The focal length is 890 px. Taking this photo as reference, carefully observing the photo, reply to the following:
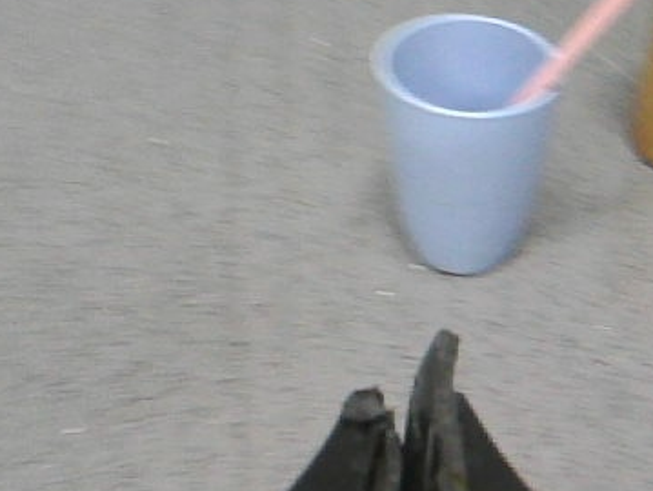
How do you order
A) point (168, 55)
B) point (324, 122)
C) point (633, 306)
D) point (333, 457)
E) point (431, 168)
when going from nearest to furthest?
point (333, 457)
point (431, 168)
point (633, 306)
point (324, 122)
point (168, 55)

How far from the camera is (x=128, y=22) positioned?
0.62m

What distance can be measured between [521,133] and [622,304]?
11.1 centimetres

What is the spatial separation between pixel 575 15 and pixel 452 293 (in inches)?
11.40

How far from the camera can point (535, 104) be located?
0.36m

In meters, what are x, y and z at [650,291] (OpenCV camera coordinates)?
(0.157, 0.023, 0.421)

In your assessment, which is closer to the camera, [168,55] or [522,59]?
[522,59]

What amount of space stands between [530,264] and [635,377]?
0.267 ft

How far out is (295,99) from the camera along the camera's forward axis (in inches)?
21.82

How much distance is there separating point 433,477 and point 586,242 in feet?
1.22

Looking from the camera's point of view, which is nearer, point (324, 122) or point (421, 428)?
point (421, 428)

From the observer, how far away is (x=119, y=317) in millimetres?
428

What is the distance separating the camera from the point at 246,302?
43.1cm

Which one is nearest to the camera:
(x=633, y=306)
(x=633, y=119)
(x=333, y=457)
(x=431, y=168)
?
(x=333, y=457)

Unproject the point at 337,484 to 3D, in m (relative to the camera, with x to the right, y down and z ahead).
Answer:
(0.001, 0.025, 0.094)

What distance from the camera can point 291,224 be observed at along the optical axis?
18.50 inches

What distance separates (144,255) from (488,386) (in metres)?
0.19

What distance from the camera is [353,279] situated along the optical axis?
439 millimetres

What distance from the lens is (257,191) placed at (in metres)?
0.49

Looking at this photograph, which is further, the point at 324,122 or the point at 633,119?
the point at 324,122

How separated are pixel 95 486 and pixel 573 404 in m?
0.20

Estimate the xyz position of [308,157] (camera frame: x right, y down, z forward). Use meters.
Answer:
(-0.010, -0.050, 0.511)

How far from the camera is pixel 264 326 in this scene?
42.0 centimetres
